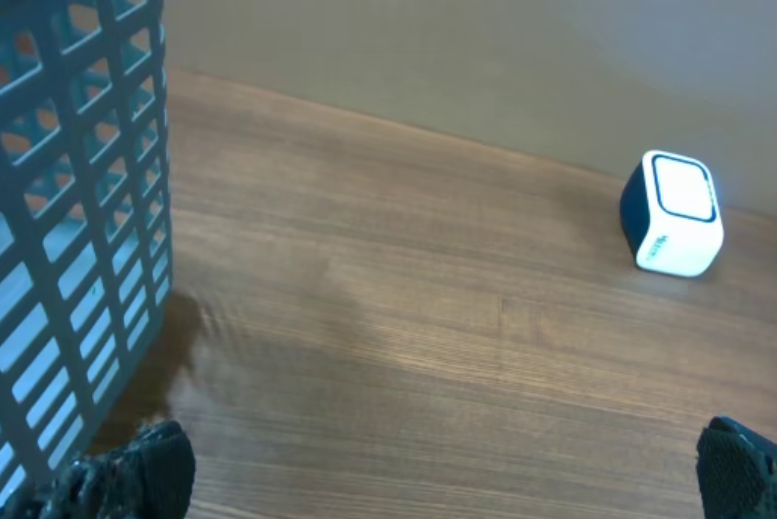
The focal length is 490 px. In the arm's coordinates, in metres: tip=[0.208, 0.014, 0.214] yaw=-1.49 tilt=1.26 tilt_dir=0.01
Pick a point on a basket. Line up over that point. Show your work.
Basket: pixel (61, 332)
Where the gripper would land: below the picture
Gap right in the picture ≈ -0.143 m
Gap up in the picture ≈ 0.085 m
Picture right, in the arm's axes = (cos(yaw), sin(yaw)) = (cos(-1.49), sin(-1.49)) = (0.081, -0.997)
Picture up, in the arm's axes = (-sin(yaw), cos(yaw)) = (0.997, 0.081)
Move = gap right × picture right + gap up × picture up = -0.143 × (0.081, -0.997) + 0.085 × (0.997, 0.081) = (0.073, 0.149) m
Goal = tip + move = (0.208, 0.014) + (0.073, 0.149) = (0.281, 0.163) m
Length of the move = √(0.073² + 0.149²) = 0.166 m
Lined up before the move (within 0.02 m)? 0.166 ≥ 0.02, so no
